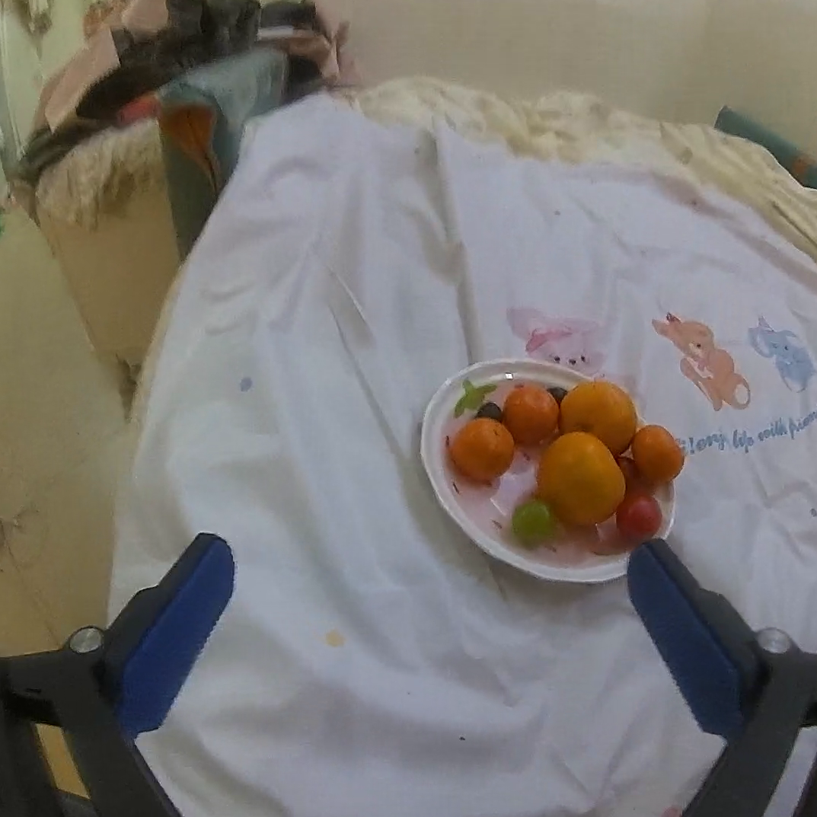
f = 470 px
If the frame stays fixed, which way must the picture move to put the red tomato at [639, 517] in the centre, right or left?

left

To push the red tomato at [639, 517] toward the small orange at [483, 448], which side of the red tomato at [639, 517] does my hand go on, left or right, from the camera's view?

right

